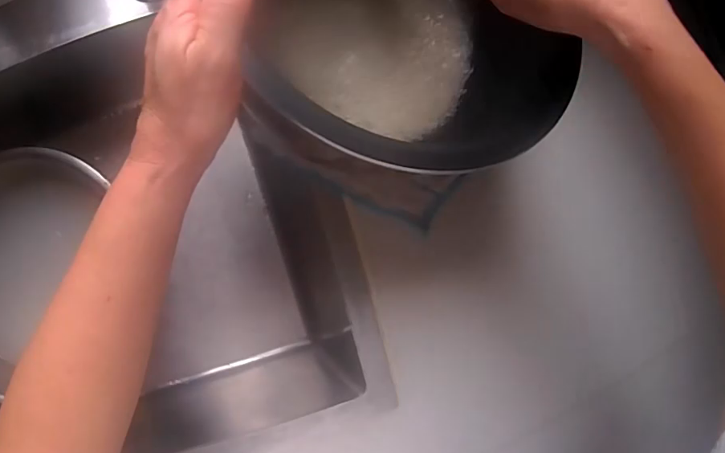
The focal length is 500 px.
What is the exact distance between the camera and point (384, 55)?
38.1 centimetres

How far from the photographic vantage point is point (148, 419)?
1.717 ft

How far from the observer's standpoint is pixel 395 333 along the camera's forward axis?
406 mm

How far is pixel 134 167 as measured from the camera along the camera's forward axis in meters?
0.22

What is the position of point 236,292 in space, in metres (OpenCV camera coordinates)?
(-0.142, 0.075, 0.543)

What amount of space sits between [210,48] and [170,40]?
0.02 meters

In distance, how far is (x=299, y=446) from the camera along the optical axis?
37.5 cm

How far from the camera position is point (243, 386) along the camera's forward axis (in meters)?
0.54

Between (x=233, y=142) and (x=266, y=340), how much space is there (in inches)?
9.09

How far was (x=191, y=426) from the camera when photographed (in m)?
0.53

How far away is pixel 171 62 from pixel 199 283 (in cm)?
37.4

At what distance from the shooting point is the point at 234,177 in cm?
54.8

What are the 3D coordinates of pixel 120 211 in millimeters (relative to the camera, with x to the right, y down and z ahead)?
(-116, -9, 219)

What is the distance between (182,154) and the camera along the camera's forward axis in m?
0.22

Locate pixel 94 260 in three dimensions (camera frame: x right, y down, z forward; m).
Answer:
(-0.129, 0.015, 0.214)
